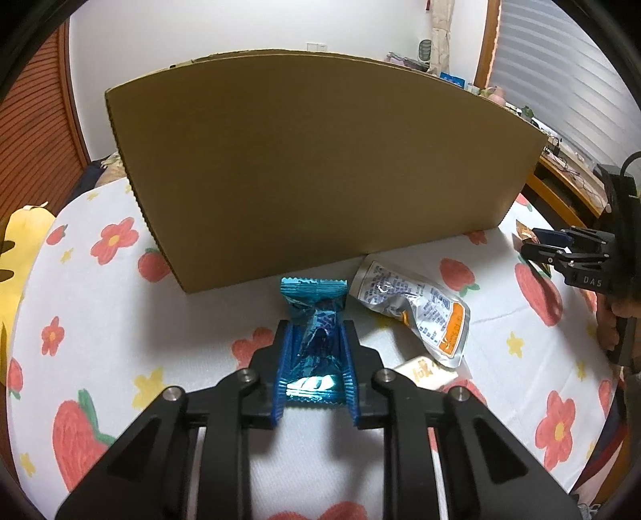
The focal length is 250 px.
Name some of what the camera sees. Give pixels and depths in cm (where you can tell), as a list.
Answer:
- cardboard box (321, 160): 9.7 cm
- pale cream packet (429, 372): 10.4 cm
- crumpled silver pouch (413, 304): 12.5 cm
- strawberry-and-flower bedspread (100, 280)
- blue foil snack packet (315, 320): 11.5 cm

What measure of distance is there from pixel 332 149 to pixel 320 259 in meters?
0.075

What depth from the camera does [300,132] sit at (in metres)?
0.083

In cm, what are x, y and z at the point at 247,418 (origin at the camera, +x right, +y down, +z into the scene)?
(-2.2, 4.7, 6.2)

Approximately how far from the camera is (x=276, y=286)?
0.148 m

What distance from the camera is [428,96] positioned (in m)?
0.081

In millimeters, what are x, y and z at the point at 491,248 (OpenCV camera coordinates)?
(167, -17, 196)

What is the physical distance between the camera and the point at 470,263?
179 mm

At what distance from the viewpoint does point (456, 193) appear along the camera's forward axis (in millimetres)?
146

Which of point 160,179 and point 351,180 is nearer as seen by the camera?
point 160,179

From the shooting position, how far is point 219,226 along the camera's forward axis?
10.7cm

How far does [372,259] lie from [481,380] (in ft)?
0.364

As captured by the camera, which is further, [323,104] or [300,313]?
[300,313]

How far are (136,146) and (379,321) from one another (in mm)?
147

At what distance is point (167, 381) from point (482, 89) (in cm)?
208.0

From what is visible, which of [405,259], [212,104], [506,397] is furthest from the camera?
[405,259]

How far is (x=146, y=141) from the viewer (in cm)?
6.3

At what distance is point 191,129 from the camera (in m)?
0.067
